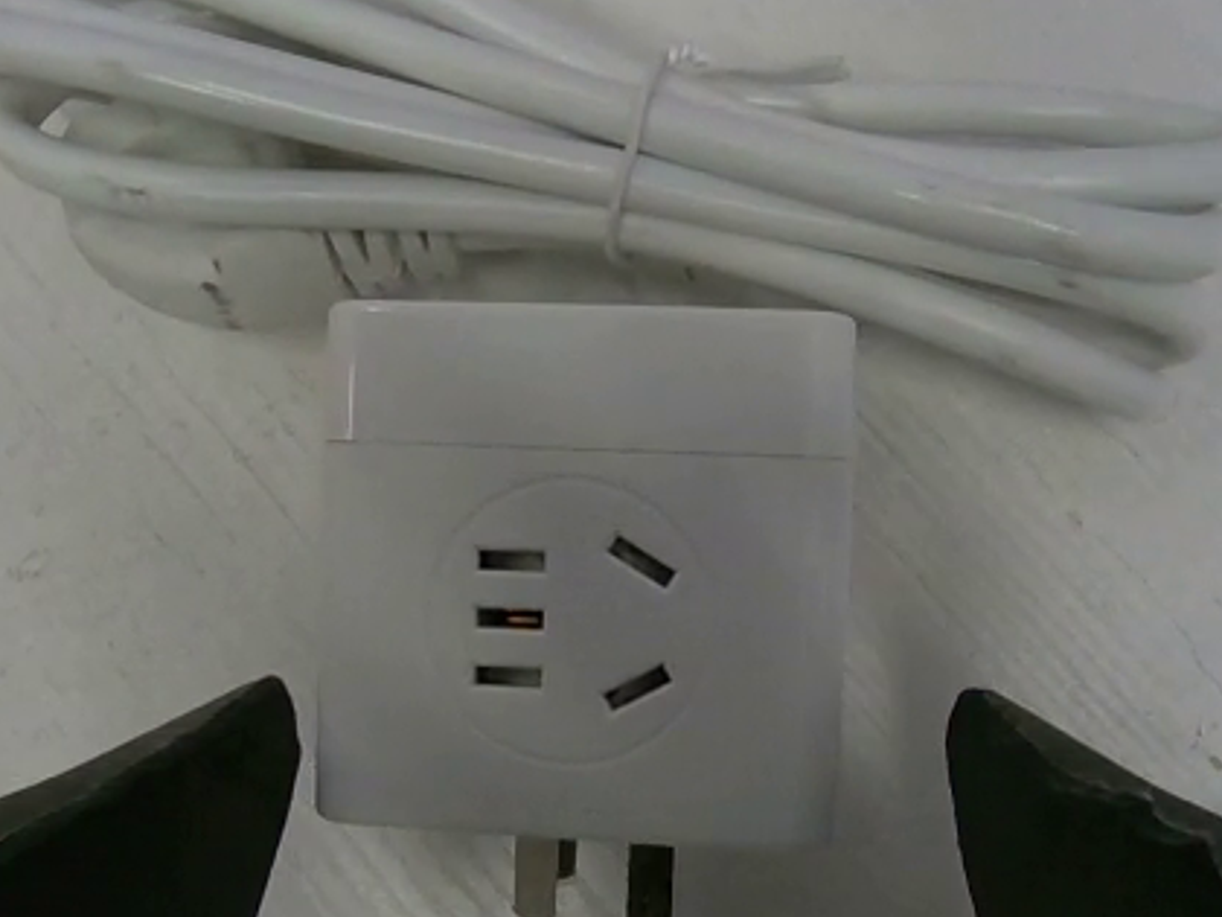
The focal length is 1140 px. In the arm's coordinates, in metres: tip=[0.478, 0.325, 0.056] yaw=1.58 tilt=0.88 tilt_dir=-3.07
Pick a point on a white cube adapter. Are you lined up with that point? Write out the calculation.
White cube adapter: at (580, 583)
Going straight down, the gripper lands at: (619, 711)
Offset right in the image ~ -0.001 m
Offset up in the image ~ 0.017 m
Image right, in the arm's axes = (cos(yaw), sin(yaw)) = (cos(1.58), sin(1.58)) = (-0.009, 1.000)
Image up, in the arm's axes = (-sin(yaw), cos(yaw)) = (-1.000, -0.009)
Move = offset right * image right + offset up * image up = -0.001 * (-0.009, 1.000) + 0.017 * (-1.000, -0.009) = (-0.017, -0.001) m
Target = tip + move = (0.478, 0.325) + (-0.017, -0.001) = (0.461, 0.324) m
Length of the move = sqrt((-0.017)**2 + (-0.001)**2) = 0.017 m
Lined up (within 0.02 m)? 0.017 < 0.02, so yes
